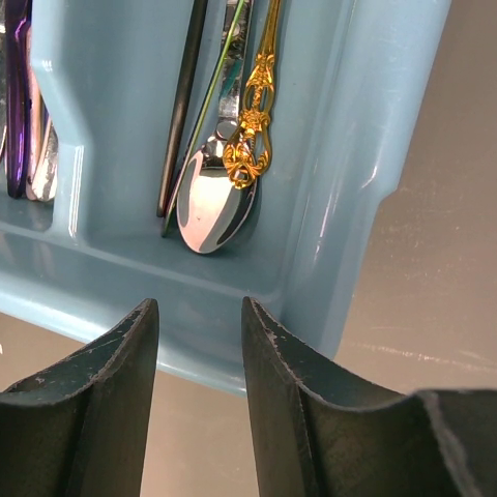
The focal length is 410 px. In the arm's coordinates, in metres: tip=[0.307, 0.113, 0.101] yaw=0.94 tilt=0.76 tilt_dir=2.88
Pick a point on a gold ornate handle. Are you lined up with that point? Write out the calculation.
Gold ornate handle: pixel (243, 166)
Spot straight below the gripper: (230, 280)
Offset right in the image: about -0.002 m
Offset up in the image: about 0.054 m
Image right, in the arm's axes = (cos(yaw), sin(yaw)) = (cos(0.94), sin(0.94)) = (0.590, 0.808)
Image up, in the arm's axes = (-sin(yaw), cos(yaw)) = (-0.808, 0.590)
Move = offset right * image right + offset up * image up = -0.002 * (0.590, 0.808) + 0.054 * (-0.808, 0.590) = (-0.045, 0.030) m
Target = tip + move = (0.307, 0.113) + (-0.045, 0.030) = (0.262, 0.143) m
Length of the move = sqrt((-0.045)^2 + 0.030^2) = 0.054 m
Lined up (within 0.02 m)? 0.054 >= 0.02, so no
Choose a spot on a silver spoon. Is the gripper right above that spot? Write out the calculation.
Silver spoon: pixel (213, 209)
Spot straight below the gripper: (230, 280)
Offset right in the image: about -0.016 m
Offset up in the image: about 0.032 m
Image right, in the arm's axes = (cos(yaw), sin(yaw)) = (cos(0.94), sin(0.94)) = (0.590, 0.808)
Image up, in the arm's axes = (-sin(yaw), cos(yaw)) = (-0.808, 0.590)
Move = offset right * image right + offset up * image up = -0.016 * (0.590, 0.808) + 0.032 * (-0.808, 0.590) = (-0.035, 0.006) m
Target = tip + move = (0.307, 0.113) + (-0.035, 0.006) = (0.272, 0.119) m
Length of the move = sqrt((-0.035)^2 + 0.006^2) = 0.036 m
Lined up (within 0.02 m)? 0.036 >= 0.02, so no
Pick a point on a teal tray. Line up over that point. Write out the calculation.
Teal tray: pixel (66, 266)
Spot straight below the gripper: (230, 280)
Offset right in the image: about -0.074 m
Offset up in the image: about 0.006 m
Image right, in the arm's axes = (cos(yaw), sin(yaw)) = (cos(0.94), sin(0.94)) = (0.590, 0.808)
Image up, in the arm's axes = (-sin(yaw), cos(yaw)) = (-0.808, 0.590)
Move = offset right * image right + offset up * image up = -0.074 * (0.590, 0.808) + 0.006 * (-0.808, 0.590) = (-0.049, -0.056) m
Target = tip + move = (0.307, 0.113) + (-0.049, -0.056) = (0.258, 0.057) m
Length of the move = sqrt((-0.049)^2 + (-0.056)^2) = 0.074 m
Lined up before moving (within 0.02 m)? 0.074 >= 0.02, so no
